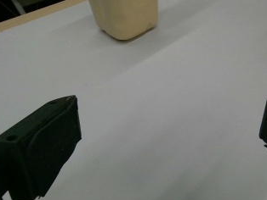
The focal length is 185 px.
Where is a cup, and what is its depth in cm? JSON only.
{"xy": [123, 17], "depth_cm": 24.4}
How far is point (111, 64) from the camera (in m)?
0.245
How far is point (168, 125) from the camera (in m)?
0.182
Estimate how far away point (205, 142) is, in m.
0.168
